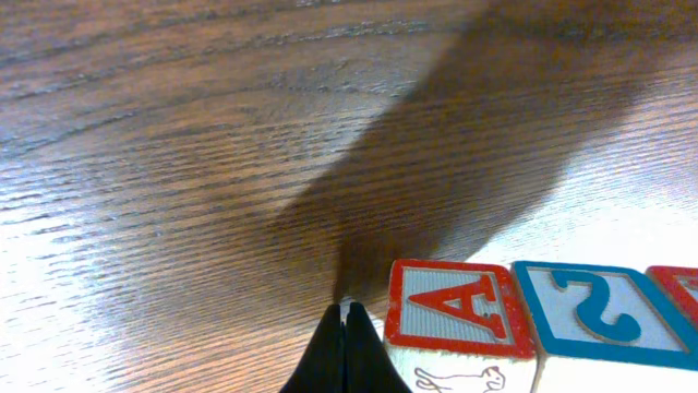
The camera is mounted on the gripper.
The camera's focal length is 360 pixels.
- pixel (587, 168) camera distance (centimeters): 11
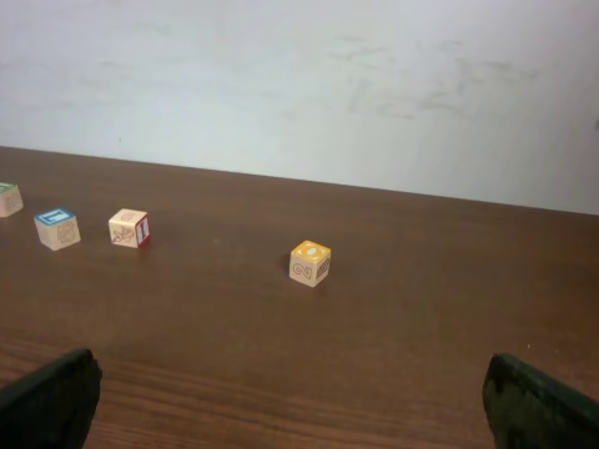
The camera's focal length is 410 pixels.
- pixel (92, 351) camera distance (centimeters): 31
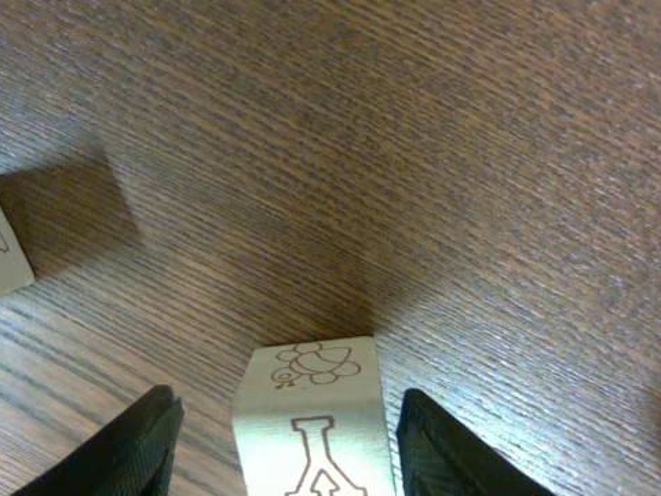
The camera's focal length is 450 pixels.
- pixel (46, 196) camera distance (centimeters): 11
